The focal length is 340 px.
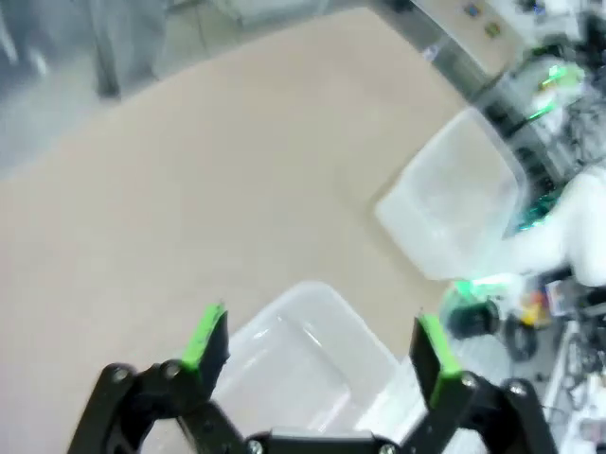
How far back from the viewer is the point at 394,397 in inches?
18.81

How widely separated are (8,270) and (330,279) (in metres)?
0.449

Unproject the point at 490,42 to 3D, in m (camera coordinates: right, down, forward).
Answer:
(1.287, -1.302, 1.846)

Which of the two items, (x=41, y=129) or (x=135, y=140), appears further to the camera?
(x=41, y=129)

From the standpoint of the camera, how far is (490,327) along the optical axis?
2.242ft

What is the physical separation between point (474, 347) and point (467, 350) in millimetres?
32

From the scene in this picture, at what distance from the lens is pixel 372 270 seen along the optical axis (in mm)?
525

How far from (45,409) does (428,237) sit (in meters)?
0.578

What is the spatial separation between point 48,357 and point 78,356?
4.0 cm

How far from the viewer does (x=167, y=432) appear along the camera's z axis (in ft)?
1.101

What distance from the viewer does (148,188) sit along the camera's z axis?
0.429 m

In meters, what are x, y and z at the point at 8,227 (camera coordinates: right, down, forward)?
(-0.386, -0.006, 0.331)

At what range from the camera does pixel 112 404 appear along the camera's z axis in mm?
75

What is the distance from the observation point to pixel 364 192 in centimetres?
56.8

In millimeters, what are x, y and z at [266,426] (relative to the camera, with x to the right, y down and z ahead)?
(-46, 246, 386)

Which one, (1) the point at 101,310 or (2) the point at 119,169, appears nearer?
(1) the point at 101,310

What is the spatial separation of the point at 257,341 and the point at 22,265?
324 mm

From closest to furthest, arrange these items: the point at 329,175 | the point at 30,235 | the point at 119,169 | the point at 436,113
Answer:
the point at 30,235, the point at 119,169, the point at 329,175, the point at 436,113

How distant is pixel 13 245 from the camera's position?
328 millimetres

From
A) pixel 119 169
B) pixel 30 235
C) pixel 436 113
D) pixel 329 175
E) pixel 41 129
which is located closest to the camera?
pixel 30 235

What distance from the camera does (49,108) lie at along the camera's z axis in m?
1.103

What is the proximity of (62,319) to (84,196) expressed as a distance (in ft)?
0.535

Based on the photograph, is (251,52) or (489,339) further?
(489,339)
